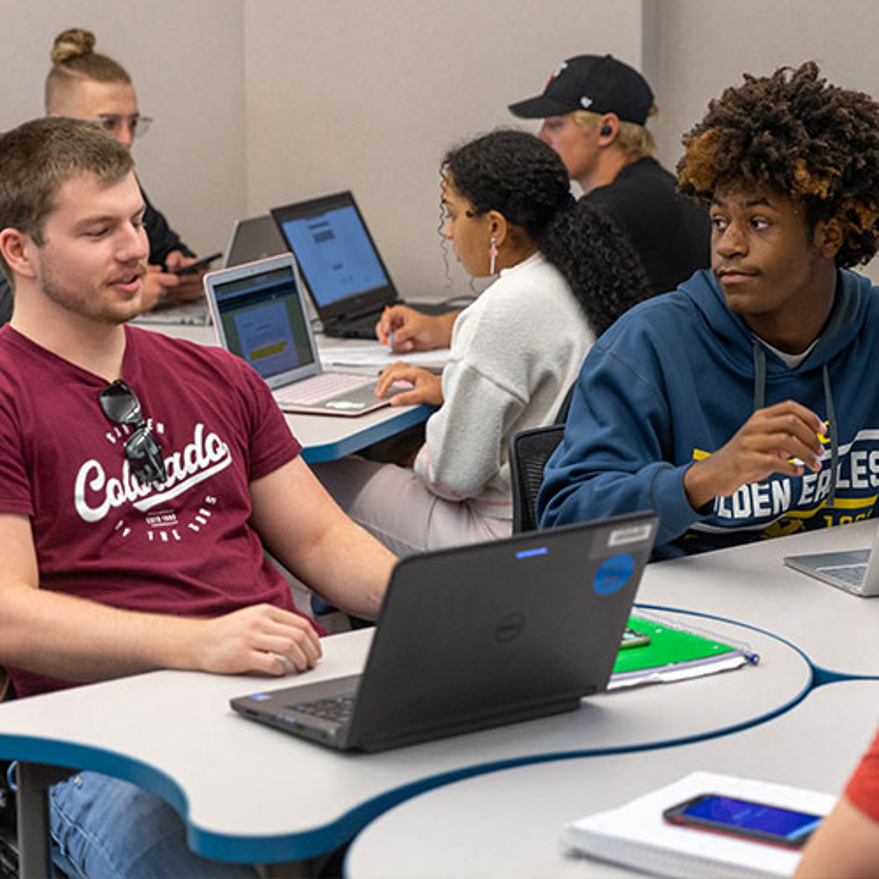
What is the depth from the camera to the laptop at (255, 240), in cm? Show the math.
Edge pixels: (224, 264), (287, 248)
True size parallel to the image plane ≈ 19.2 cm
Apparent size = sqrt((287 - 224)^2 + (264 - 248)^2) = 65 px
Focal length ≈ 1480 px
Depth = focal length * true size / apparent size = 1480 * 19.2 / 65 = 437.2 cm
